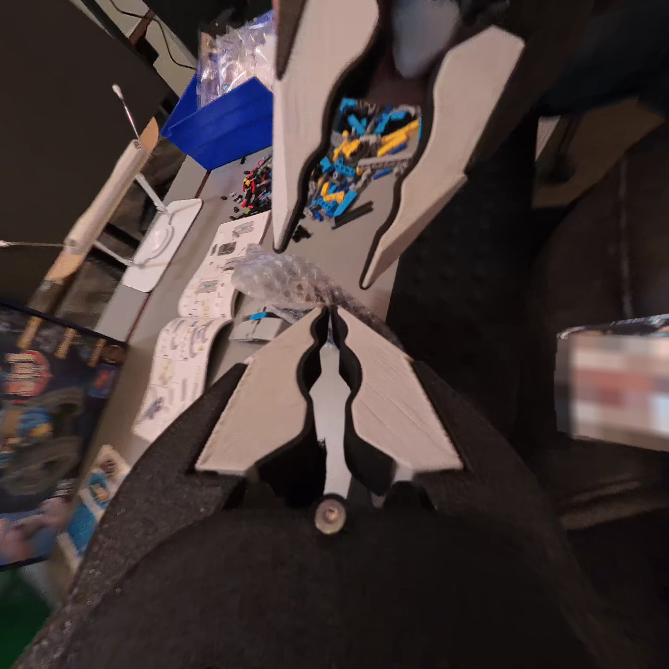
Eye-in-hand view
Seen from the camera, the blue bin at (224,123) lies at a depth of 19.6 inches.
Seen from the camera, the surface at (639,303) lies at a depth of 6.8 inches.
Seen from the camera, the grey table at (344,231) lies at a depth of 13.4 inches.
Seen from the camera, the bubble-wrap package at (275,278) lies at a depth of 5.3 inches.
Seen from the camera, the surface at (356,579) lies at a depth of 1.7 inches.
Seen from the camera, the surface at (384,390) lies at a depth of 3.3 inches.
